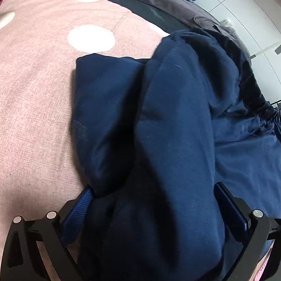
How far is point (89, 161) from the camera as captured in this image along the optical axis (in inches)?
3.62

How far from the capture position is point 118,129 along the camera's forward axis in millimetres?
96

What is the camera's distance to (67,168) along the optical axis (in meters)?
0.106

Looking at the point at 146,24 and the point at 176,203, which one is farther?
the point at 146,24

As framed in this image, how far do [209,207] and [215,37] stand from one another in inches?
6.11

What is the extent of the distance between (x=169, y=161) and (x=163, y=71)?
0.184ft

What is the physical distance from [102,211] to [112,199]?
11 mm

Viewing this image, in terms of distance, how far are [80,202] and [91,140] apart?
4.2 cm

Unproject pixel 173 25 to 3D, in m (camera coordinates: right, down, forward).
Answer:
(0.157, -0.623, 0.580)

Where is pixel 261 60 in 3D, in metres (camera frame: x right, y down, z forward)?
(1.083, -0.766, 0.817)

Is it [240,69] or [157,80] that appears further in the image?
[240,69]

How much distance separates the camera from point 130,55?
0.180 metres

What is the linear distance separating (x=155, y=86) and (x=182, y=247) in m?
0.083

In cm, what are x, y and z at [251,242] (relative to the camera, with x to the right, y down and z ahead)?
(4.6, 4.4, 3.6)

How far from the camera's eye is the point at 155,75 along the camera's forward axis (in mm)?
82

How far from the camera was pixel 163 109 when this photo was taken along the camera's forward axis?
72 millimetres

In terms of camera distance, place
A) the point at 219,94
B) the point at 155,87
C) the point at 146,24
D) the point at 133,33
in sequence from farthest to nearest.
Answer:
the point at 146,24 → the point at 133,33 → the point at 219,94 → the point at 155,87

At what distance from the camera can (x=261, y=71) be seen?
890mm

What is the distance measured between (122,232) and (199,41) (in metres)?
0.154

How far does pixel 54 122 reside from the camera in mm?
110

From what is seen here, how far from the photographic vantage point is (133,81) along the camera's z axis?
10.8 centimetres

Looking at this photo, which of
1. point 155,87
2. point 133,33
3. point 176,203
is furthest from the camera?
point 133,33
